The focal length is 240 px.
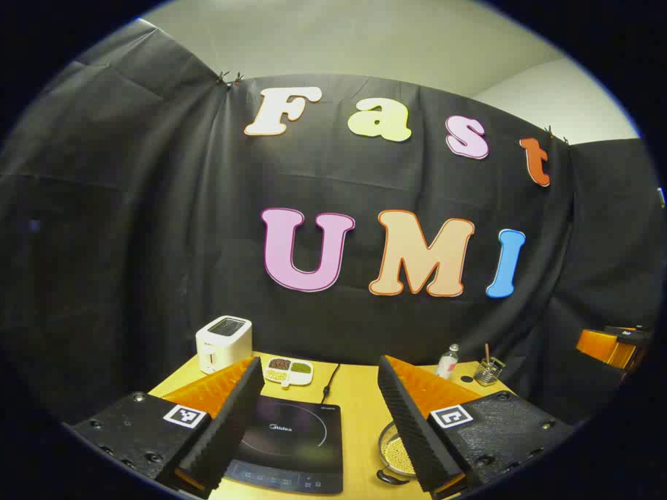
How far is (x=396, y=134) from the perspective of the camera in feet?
2.365

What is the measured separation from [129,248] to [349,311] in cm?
75.9

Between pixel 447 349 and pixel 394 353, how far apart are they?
0.208m

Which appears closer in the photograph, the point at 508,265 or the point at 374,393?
the point at 374,393

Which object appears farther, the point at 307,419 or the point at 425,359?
the point at 425,359

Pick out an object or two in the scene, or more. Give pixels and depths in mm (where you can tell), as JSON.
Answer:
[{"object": "pot", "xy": [396, 451]}, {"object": "white toaster", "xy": [224, 342], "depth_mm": 525}, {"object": "black induction cooktop", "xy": [292, 444]}]

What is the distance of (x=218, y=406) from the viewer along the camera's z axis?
7.0cm

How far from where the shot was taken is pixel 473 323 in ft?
2.369

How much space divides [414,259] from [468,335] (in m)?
0.413

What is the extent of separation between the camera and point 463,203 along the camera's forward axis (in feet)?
2.339

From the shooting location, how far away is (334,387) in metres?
0.594

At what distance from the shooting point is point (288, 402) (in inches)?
17.49

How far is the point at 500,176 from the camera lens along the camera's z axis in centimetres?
68.8

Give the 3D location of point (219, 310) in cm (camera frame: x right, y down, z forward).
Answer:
(-40.9, 24.5, 74.1)

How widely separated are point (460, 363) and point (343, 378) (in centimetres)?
50.7

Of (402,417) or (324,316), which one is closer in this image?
(402,417)

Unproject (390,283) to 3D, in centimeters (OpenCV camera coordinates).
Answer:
(18.2, 11.8, 71.6)

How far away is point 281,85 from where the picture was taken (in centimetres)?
74.7
